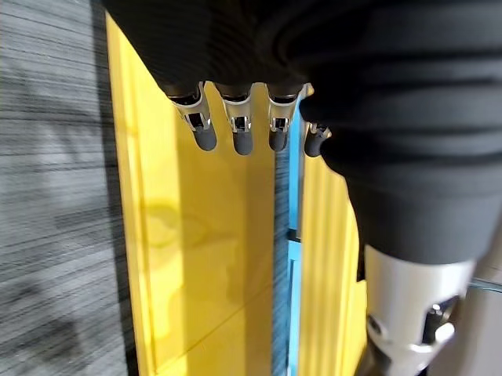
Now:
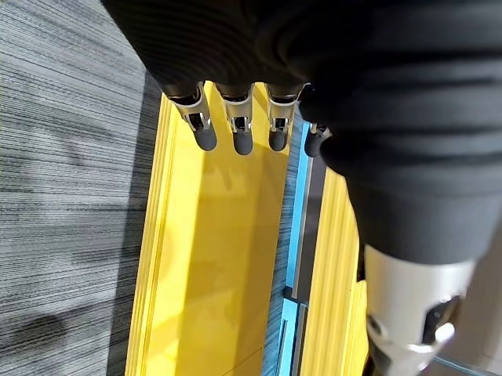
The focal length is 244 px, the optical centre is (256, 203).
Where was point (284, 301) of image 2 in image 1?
[289, 243]
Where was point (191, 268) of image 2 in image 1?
[183, 218]
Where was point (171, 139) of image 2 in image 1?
[128, 71]
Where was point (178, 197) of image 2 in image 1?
[151, 142]
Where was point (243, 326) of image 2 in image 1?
[249, 269]
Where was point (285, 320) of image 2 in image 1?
[292, 260]
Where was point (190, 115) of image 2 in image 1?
on the gripper
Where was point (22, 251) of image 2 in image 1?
out of view
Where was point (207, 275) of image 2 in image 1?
[202, 224]
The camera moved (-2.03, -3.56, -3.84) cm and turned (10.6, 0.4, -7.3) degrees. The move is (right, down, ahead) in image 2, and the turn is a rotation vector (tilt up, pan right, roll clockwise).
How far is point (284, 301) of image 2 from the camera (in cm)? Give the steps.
Same point in image 1: (289, 243)
Lens distortion: small
Corrected for the turn = (289, 243) rotated by (-10.6, -0.4, 7.3) degrees = (280, 295)
Parallax in y = 295 - 301 = -6 px, too small to triangulate
Depth by eye: about 110.0 cm
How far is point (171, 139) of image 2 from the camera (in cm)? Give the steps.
Same point in image 1: (128, 71)
Lens distortion: small
Corrected for the turn = (128, 71) rotated by (-10.6, -0.4, 7.3) degrees = (150, 111)
Parallax in y = 111 - 139 = -28 px
Pixels from centre = 111 - 203 = -92 px
Depth = (focal length * move down - pixels from centre * move ahead) / parallax = (244 * (-3.56) - (-92) * (-3.84)) / (-28) = (-868.64 - 353.28) / (-28) = -1221.92 / (-28) = 43.6 cm
